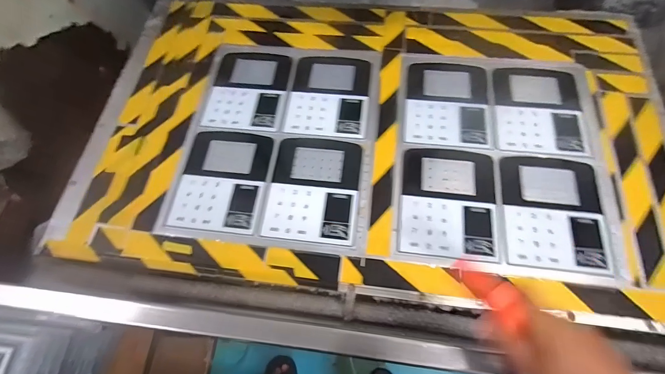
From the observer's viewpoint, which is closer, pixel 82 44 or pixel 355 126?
pixel 355 126

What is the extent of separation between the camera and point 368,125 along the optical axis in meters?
0.60

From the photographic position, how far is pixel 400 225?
0.52 m

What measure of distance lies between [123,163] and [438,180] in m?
0.54

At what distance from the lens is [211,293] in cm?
50.6

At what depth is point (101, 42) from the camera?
2.915 ft

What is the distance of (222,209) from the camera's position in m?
0.55

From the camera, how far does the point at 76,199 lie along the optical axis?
56.3cm

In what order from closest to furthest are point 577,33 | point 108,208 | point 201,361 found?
point 108,208 → point 577,33 → point 201,361

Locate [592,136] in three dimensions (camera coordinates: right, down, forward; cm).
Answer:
(43.2, -8.5, 56.3)

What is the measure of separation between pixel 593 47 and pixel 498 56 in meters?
0.17

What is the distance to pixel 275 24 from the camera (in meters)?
0.71

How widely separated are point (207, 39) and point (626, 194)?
2.613 ft

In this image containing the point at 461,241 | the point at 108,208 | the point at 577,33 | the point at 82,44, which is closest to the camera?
the point at 461,241

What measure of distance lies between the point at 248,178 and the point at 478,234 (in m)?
0.38

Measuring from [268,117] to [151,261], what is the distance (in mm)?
304

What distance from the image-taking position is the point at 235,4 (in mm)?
733

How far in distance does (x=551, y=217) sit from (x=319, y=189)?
355 millimetres

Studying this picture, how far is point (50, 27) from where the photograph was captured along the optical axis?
0.74 meters

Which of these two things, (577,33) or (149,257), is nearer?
(149,257)

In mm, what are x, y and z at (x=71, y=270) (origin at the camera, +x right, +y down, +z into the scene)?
(-390, 124, 506)

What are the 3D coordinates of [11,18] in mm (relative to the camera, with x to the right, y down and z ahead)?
(-630, -330, 664)
